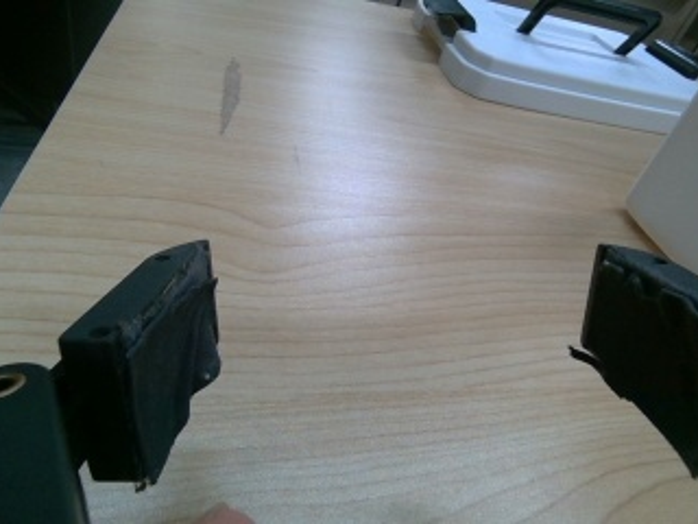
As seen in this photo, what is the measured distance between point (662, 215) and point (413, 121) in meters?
0.176

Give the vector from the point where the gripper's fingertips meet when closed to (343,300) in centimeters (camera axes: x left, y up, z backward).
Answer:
(1.4, -1.0, -9.3)

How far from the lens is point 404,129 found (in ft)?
1.120

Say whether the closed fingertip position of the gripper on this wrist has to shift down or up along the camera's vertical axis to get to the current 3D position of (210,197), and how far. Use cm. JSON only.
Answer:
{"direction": "up", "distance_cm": 3.9}

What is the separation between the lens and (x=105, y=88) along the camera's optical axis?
0.295m

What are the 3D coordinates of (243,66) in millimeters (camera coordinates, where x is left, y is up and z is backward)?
(82, 151, -364)

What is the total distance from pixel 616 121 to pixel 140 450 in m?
0.480

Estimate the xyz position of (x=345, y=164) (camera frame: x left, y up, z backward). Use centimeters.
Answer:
(0.2, 5.9, -28.7)

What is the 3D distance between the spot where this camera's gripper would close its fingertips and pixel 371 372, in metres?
0.077

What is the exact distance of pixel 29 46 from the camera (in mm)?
1217

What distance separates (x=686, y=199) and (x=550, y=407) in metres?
0.165

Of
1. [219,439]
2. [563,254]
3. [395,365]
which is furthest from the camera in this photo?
[563,254]

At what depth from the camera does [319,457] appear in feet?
0.500

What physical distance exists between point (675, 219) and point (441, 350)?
18.0 centimetres

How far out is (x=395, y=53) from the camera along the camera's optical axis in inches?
18.30

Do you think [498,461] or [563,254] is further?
[563,254]

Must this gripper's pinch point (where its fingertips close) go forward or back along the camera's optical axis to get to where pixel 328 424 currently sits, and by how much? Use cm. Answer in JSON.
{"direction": "forward", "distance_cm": 4.9}

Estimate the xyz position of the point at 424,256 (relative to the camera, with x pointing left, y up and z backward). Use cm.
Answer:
(-3.8, 0.3, -23.8)

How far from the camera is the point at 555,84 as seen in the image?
1.334ft

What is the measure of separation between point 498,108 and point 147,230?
32.8cm

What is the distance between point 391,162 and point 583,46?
32.5 cm

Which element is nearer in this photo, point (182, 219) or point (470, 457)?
point (470, 457)

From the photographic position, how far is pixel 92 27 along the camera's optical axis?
118.9 centimetres

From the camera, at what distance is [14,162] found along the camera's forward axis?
4.283 feet

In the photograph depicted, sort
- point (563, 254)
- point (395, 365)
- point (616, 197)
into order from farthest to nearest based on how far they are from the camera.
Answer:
point (616, 197) > point (563, 254) > point (395, 365)

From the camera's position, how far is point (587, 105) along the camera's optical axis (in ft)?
1.371

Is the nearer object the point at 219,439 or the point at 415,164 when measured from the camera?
the point at 219,439
